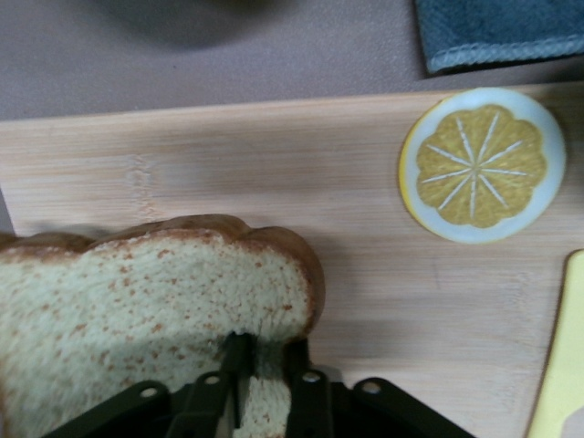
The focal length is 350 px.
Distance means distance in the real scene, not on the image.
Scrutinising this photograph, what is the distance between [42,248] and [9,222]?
52 mm

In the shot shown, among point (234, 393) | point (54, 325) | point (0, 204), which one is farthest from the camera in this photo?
point (0, 204)

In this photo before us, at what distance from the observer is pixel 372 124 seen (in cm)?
13.4

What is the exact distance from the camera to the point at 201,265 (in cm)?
13.7

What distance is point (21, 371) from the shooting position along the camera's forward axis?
0.151 metres

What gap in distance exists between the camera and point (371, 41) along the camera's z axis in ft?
0.438

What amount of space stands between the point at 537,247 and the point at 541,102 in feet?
0.184

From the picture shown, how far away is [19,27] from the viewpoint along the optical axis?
0.476 feet

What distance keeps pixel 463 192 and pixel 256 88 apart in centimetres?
9.1

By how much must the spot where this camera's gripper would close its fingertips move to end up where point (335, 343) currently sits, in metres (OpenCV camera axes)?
(0.030, -0.002, 0.001)

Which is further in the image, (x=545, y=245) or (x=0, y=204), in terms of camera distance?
(x=0, y=204)

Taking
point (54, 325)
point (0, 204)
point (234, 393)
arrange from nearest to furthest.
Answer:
point (234, 393), point (54, 325), point (0, 204)

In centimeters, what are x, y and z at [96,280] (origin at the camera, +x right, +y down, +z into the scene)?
(-7.9, 2.4, 14.0)

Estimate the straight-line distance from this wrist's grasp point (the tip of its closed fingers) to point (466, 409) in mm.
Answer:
99

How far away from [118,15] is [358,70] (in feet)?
0.325

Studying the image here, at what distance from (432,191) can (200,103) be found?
0.100 m

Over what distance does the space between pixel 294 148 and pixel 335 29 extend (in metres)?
0.047

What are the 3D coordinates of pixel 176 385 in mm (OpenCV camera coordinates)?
(-51, 71, 151)

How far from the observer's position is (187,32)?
14.0 cm

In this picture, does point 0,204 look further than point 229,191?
Yes

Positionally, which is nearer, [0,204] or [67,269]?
[67,269]

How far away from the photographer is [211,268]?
0.137 m

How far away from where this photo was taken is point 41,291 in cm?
14.2

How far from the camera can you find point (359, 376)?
0.553 feet

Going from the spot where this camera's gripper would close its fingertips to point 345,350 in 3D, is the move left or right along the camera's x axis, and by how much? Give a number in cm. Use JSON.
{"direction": "right", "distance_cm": 3.5}

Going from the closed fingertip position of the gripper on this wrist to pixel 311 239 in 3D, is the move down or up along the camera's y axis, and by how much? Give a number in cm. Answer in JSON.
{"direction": "up", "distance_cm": 5.2}

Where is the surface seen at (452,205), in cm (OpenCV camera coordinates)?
(6.1, -0.6, 13.6)
